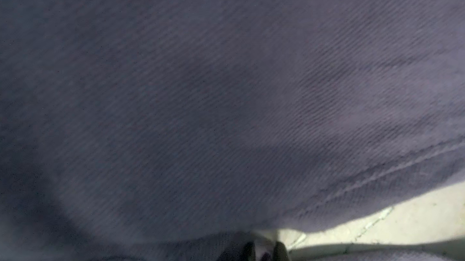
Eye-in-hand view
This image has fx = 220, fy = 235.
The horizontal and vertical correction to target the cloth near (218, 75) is 0.5 inches to the left and 2.8 inches up.
